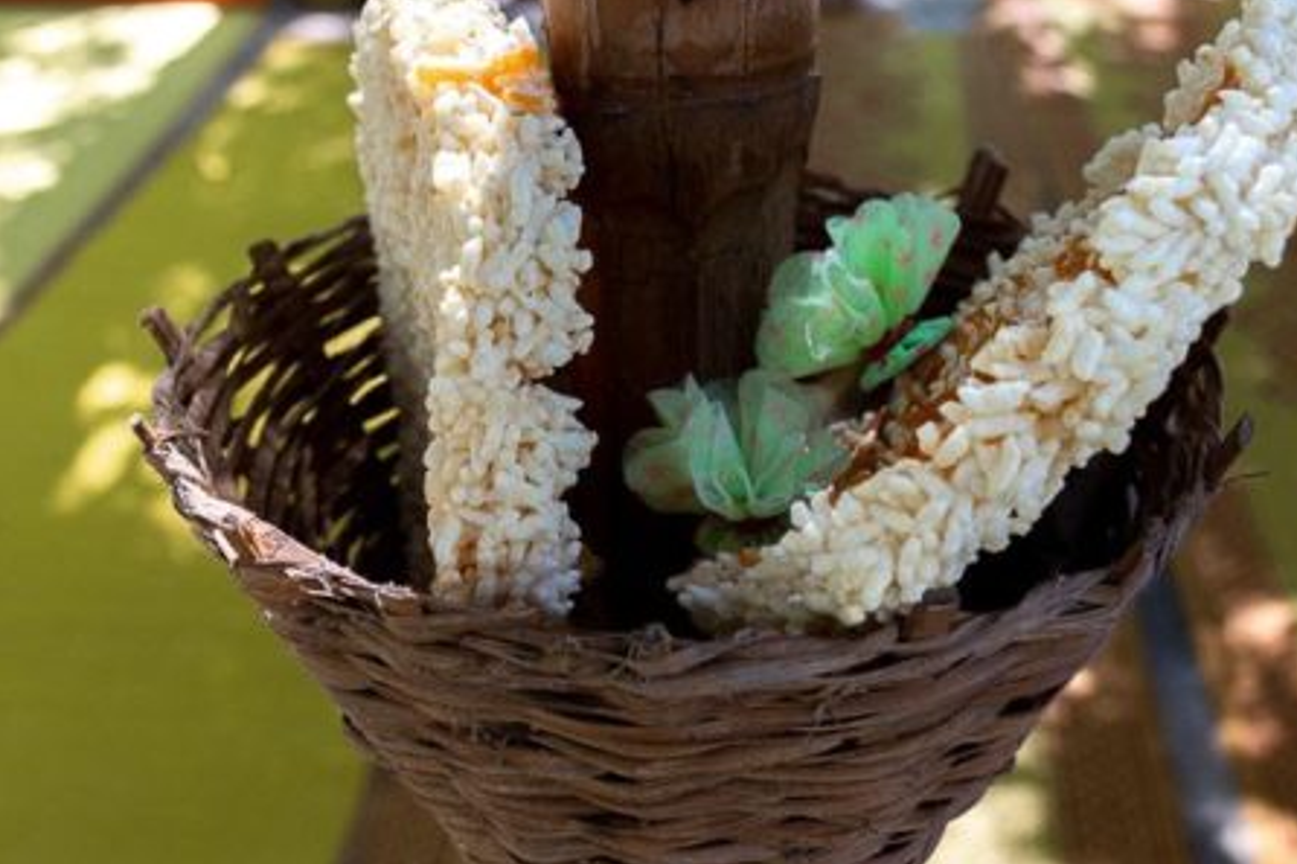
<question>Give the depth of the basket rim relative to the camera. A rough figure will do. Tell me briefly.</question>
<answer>The depth is 0.24 m.</answer>
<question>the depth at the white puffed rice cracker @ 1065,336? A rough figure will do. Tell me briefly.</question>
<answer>I'd say 0.25 m.</answer>
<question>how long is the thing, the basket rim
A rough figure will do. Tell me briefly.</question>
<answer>I'd say 0.12 m.</answer>
